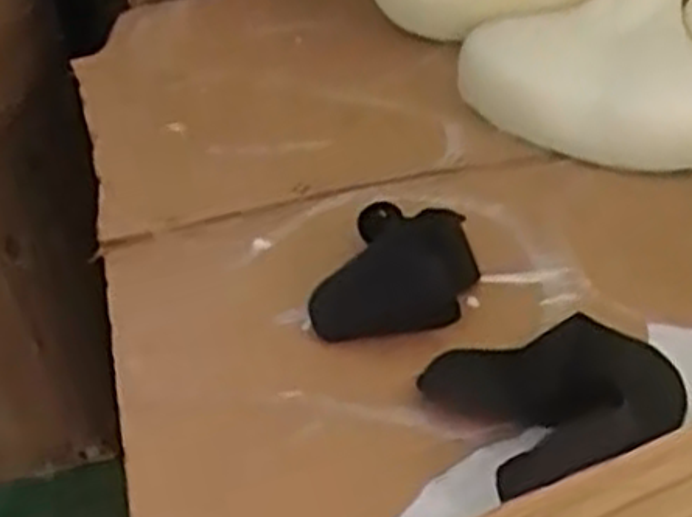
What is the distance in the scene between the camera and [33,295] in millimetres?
1343

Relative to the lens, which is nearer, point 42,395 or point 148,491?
point 148,491

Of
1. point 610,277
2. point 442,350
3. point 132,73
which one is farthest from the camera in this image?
point 132,73

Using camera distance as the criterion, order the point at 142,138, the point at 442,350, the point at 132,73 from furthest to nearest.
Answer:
1. the point at 132,73
2. the point at 142,138
3. the point at 442,350

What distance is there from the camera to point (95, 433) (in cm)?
147.4

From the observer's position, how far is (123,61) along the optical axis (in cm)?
104.2

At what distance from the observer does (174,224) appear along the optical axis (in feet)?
2.764

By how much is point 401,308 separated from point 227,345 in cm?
12.4

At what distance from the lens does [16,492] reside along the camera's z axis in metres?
1.483

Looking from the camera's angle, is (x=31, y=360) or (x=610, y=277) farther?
(x=31, y=360)

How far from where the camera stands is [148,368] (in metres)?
0.751

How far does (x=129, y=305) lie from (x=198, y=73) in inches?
12.22

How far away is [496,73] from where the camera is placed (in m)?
0.945

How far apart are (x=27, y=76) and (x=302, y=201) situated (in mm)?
503

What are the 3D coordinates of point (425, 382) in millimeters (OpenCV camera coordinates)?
(52, 81, 710)

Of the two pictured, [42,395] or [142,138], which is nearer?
[142,138]

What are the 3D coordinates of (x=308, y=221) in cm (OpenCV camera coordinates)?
(-2.9, -2.9, 85.3)

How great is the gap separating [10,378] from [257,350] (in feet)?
2.236

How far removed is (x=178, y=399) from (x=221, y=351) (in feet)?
0.160

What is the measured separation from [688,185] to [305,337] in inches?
12.88

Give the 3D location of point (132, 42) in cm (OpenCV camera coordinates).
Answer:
(-21.0, -21.3, 107.4)

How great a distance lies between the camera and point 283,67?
101.8 centimetres

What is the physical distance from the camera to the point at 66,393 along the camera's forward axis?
1396mm
